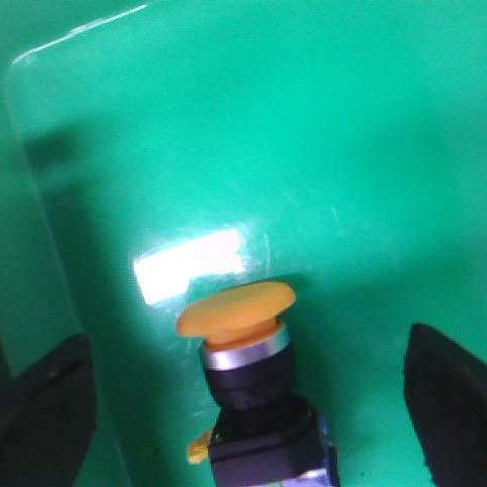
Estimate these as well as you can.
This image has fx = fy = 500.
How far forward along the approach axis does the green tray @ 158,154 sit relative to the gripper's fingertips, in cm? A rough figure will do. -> 8 cm
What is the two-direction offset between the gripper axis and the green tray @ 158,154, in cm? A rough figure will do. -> left: 4 cm / up: 3 cm
